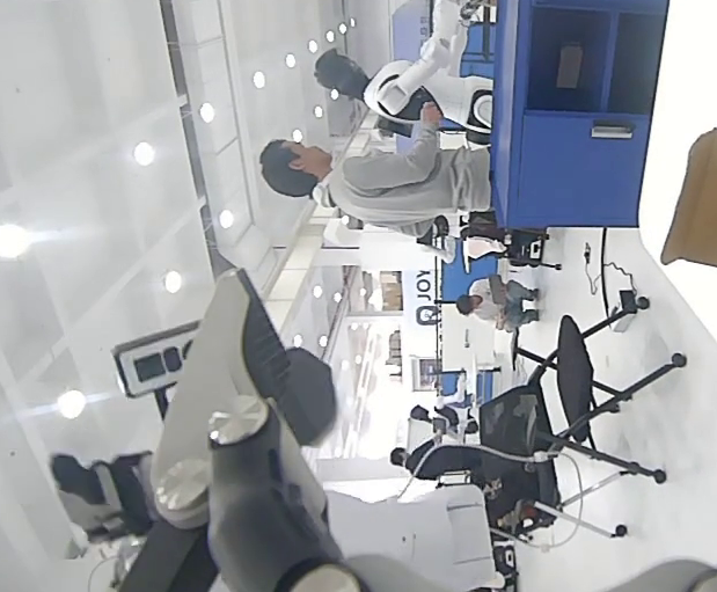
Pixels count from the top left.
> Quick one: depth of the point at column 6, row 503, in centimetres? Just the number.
425.4
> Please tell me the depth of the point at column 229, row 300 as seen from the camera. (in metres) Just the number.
0.117
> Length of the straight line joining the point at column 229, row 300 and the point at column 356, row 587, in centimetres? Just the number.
6.5
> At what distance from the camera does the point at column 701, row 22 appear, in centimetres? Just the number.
50.2
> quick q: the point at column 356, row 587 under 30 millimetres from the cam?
no
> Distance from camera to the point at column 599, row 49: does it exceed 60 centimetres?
yes
